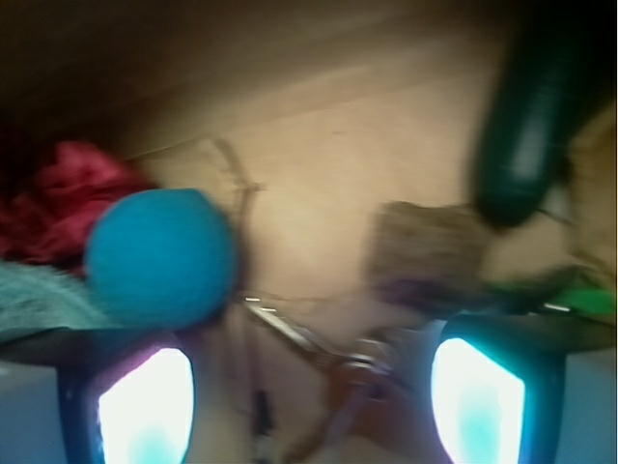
If you stretched a string from the ball seen at x=159, y=255 straight to the red cloth seen at x=67, y=193, how long would it be?
~4.4 cm
Would the red cloth seen at x=67, y=193 be more than 20 cm from the camera in this shot? Return a boolean.
false
Is the distance from the camera to point x=282, y=295 smaller than the distance from the camera to the ball seen at x=159, y=255? Return a boolean.
false
what depth is point x=413, y=62 at
~9.6 cm
What's the camera depth reading for point x=422, y=55?
~9.5 cm
Depth of point x=213, y=285 from the viewer?
~8.5 cm
Estimate depth: point x=378, y=47.
~9.7 cm
Give the 3D distance separating point x=62, y=229 and point x=413, y=62.
~11.9 cm
